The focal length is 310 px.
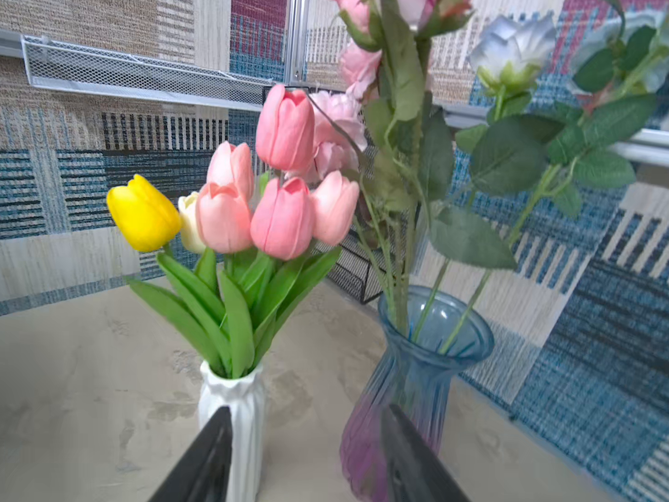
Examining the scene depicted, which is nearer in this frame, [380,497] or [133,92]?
[380,497]

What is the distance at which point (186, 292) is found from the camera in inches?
8.06

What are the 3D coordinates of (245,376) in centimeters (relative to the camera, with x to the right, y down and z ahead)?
(-7.4, 9.5, 24.8)

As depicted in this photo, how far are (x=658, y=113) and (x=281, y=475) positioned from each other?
1.859ft

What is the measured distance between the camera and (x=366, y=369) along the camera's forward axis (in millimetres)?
536

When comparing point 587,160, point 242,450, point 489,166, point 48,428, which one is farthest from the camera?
point 48,428

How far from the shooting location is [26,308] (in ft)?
1.796

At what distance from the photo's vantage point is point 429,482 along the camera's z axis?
0.223 feet

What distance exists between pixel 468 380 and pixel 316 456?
32.7 cm

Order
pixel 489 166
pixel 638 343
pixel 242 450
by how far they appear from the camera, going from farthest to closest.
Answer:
pixel 638 343 → pixel 242 450 → pixel 489 166

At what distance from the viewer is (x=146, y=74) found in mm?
513

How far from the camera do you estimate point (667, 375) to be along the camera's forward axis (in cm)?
40.6

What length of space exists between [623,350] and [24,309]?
97.4 cm

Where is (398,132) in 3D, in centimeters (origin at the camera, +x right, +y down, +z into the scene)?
(3.6, -6.4, 18.4)

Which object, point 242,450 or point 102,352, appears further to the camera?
point 102,352

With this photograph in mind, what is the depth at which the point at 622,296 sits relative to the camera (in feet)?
1.386

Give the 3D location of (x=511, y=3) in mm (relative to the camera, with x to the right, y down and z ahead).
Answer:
(233, -306, 432)

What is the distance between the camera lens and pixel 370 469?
34.4 centimetres

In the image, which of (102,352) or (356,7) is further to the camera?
(102,352)

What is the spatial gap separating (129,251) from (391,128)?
0.671m

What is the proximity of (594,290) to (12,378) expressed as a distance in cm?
79.9

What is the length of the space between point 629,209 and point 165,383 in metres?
0.641

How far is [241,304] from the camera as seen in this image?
0.194 metres
